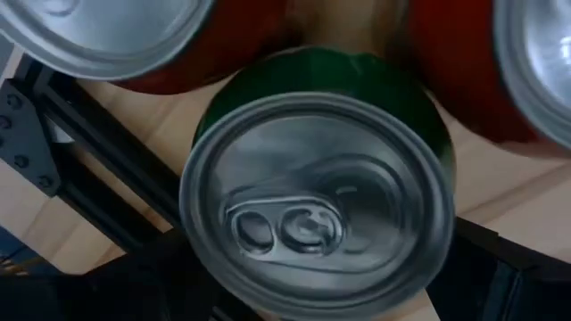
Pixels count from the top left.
how far is the hand from the green can at pixel (317,196) at the finger tips
A. 0.13 m B. 0.05 m C. 0.08 m D. 0.03 m
B
